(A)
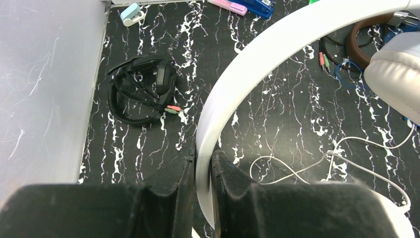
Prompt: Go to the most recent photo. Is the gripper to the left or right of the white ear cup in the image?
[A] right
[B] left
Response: B

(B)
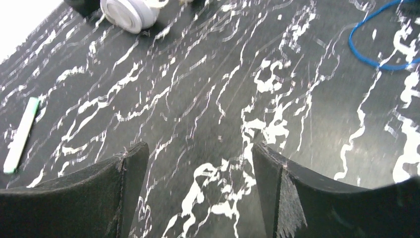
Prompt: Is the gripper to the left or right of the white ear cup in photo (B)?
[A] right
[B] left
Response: A

